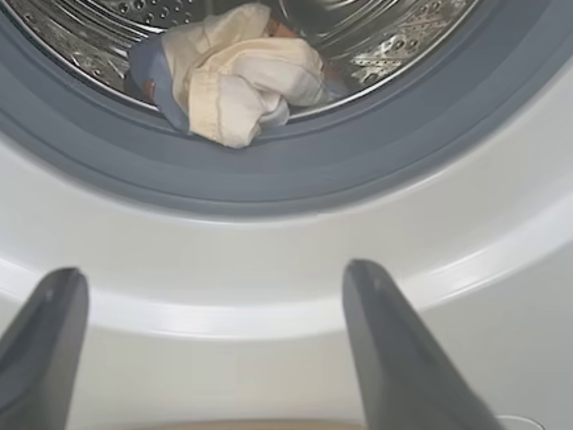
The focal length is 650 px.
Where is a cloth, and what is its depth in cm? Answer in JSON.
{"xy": [224, 71], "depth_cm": 37.6}
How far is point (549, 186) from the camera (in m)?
0.33
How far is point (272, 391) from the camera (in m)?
0.40
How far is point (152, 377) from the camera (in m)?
0.39
